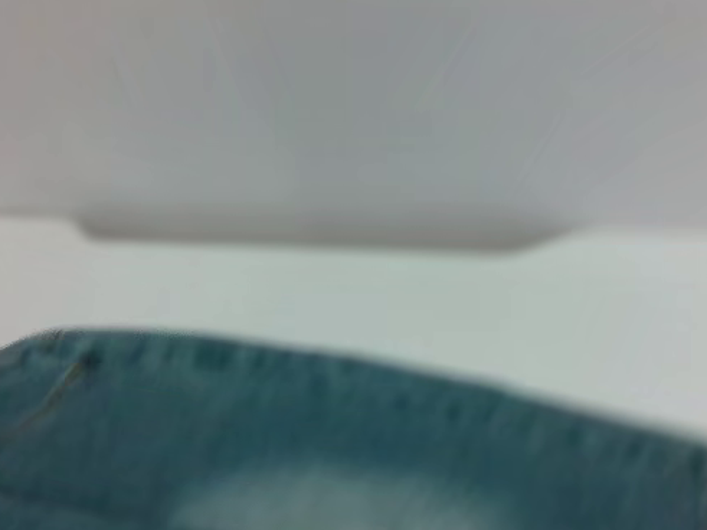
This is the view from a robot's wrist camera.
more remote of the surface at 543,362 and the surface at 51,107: the surface at 51,107
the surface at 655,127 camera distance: 45.7 cm
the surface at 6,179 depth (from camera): 66.5 cm
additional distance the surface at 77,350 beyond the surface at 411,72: 8.0 cm
